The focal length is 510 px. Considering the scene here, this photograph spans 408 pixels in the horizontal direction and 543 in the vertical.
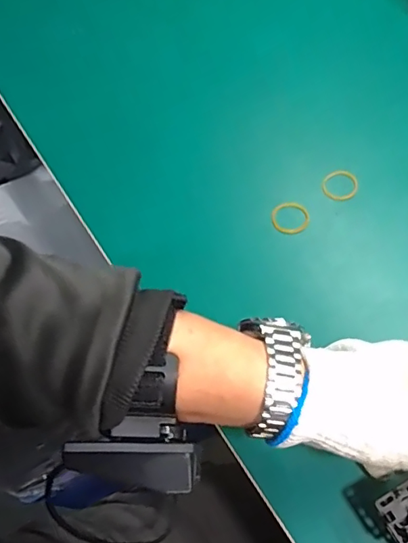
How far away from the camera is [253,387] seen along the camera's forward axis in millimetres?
262

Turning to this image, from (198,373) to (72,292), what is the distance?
0.232 feet

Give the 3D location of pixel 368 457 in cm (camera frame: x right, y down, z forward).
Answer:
(8.8, 10.3, 25.6)

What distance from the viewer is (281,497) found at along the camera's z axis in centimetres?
34.1

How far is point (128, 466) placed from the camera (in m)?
0.278

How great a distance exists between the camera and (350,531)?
0.318 meters

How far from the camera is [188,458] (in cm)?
27.3

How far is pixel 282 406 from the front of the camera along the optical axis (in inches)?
10.18

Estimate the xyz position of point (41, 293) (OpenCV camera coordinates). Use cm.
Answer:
(-7.3, 1.5, 26.3)

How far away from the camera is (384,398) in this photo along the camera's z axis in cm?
27.1

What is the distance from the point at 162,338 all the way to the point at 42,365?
0.056m

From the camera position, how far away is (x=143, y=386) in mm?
260

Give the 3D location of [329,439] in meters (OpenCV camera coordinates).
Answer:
(0.066, 0.093, 0.259)

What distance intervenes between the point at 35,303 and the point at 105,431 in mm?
76

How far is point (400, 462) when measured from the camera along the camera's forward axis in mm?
255

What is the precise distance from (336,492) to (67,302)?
0.719 ft
